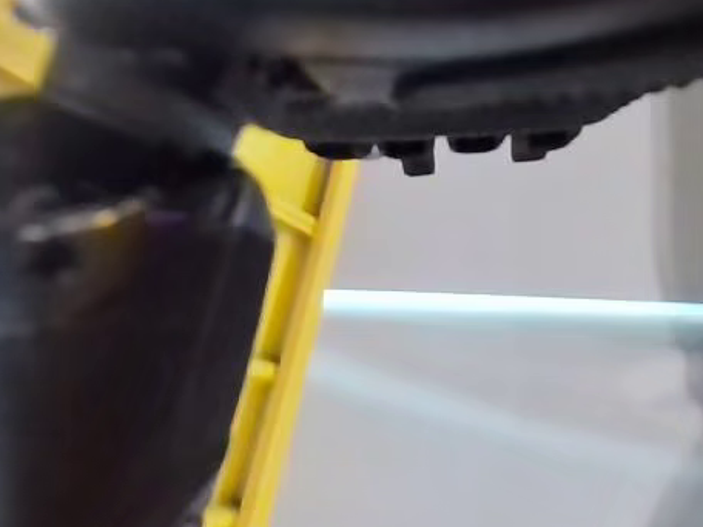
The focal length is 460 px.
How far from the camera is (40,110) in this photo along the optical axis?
0.051m

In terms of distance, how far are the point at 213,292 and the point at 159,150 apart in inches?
0.72

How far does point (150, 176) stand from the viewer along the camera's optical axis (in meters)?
0.054

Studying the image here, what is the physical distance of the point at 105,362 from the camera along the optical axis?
0.053 meters

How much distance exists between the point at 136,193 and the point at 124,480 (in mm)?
33

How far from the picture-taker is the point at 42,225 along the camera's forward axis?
47 millimetres

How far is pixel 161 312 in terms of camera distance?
5.6 centimetres

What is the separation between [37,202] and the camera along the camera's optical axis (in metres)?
0.047

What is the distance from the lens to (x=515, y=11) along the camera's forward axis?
42mm

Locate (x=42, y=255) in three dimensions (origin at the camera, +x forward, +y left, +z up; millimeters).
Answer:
(47, 29, 1)

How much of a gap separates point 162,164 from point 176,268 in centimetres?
1.2

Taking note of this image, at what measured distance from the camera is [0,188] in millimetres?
46

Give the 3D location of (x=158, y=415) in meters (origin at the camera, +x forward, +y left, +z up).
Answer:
(0.059, 0.023, -0.018)

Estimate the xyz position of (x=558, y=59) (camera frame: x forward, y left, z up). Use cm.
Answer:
(4.6, -2.2, 2.1)

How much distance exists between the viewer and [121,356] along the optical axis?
0.178 feet

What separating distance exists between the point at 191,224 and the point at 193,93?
0.050 ft

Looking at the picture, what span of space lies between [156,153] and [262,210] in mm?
15

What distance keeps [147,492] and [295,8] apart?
0.190 ft
